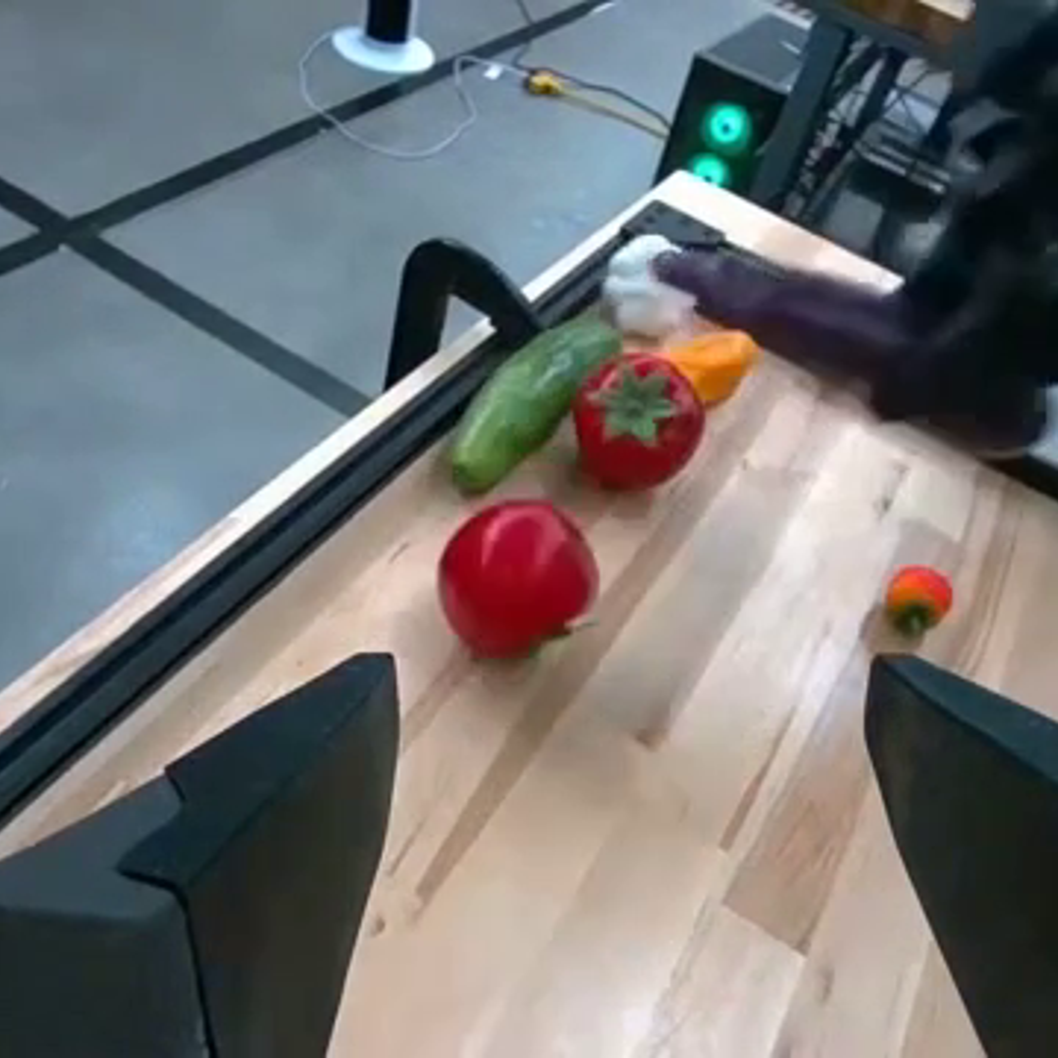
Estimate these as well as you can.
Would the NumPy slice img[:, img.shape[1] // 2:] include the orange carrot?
yes
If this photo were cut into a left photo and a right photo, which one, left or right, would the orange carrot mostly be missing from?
left
